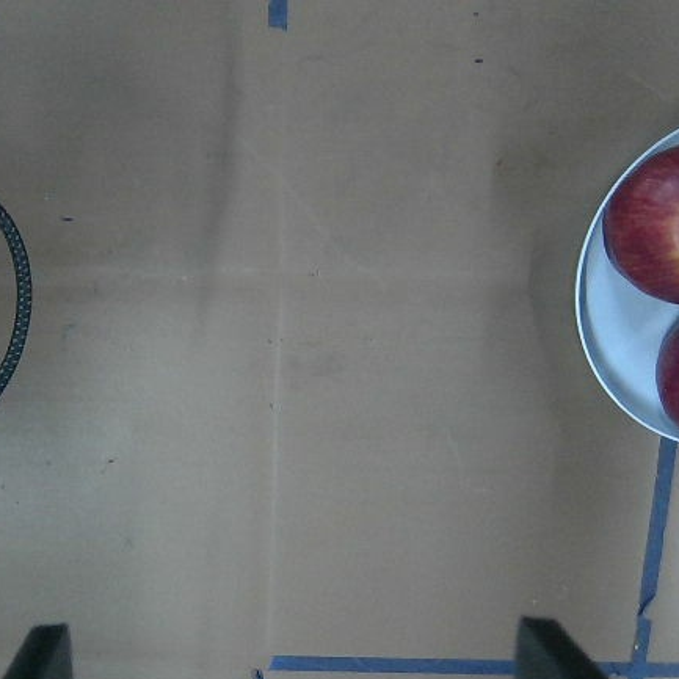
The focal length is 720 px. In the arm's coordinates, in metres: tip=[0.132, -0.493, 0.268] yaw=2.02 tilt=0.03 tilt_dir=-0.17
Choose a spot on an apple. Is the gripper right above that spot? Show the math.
Apple: pixel (668, 215)
Where the gripper would land: (266, 421)
Error right in the image ≈ 0.188 m
Error up in the image ≈ 0.109 m
Image right, in the arm's axes = (cos(yaw), sin(yaw)) = (cos(2.02), sin(2.02)) = (-0.434, 0.901)
Image up, in the arm's axes = (-sin(yaw), cos(yaw)) = (-0.901, -0.434)
Move = error right × image right + error up × image up = 0.188 × (-0.434, 0.901) + 0.109 × (-0.901, -0.434) = (-0.180, 0.122) m
Goal = tip + move = (0.132, -0.493) + (-0.180, 0.122) = (-0.048, -0.371) m
Length of the move = √((-0.180)² + 0.122²) = 0.217 m
Lined up (within 0.02 m)? 0.217 ≥ 0.02, so no
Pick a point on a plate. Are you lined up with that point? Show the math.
Plate: pixel (624, 325)
Where the gripper would land: (266, 421)
Error right in the image ≈ 0.203 m
Error up in the image ≈ 0.054 m
Image right, in the arm's axes = (cos(yaw), sin(yaw)) = (cos(2.02), sin(2.02)) = (-0.434, 0.901)
Image up, in the arm's axes = (-sin(yaw), cos(yaw)) = (-0.901, -0.434)
Move = error right × image right + error up × image up = 0.203 × (-0.434, 0.901) + 0.054 × (-0.901, -0.434) = (-0.137, 0.159) m
Goal = tip + move = (0.132, -0.493) + (-0.137, 0.159) = (-0.005, -0.334) m
Length of the move = √((-0.137)² + 0.159²) = 0.210 m
Lined up (within 0.02 m)? 0.210 ≥ 0.02, so no
